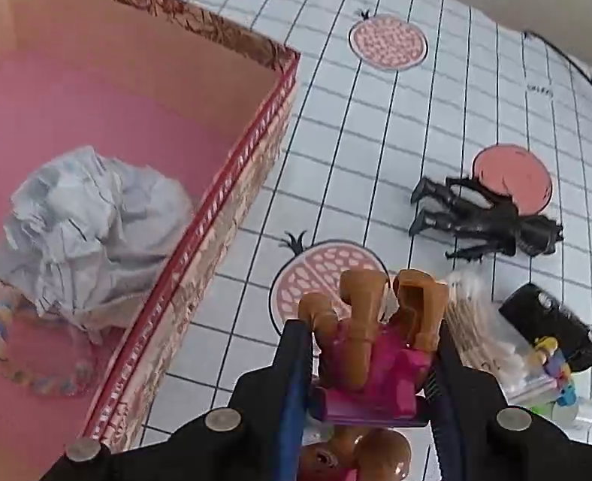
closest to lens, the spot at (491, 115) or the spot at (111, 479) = the spot at (111, 479)
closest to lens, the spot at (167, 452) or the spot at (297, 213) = the spot at (167, 452)
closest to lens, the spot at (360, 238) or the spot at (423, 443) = the spot at (423, 443)
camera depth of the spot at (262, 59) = 21.3 cm
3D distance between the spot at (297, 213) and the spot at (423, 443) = 15.1 cm
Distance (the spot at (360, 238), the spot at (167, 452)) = 21.2 cm
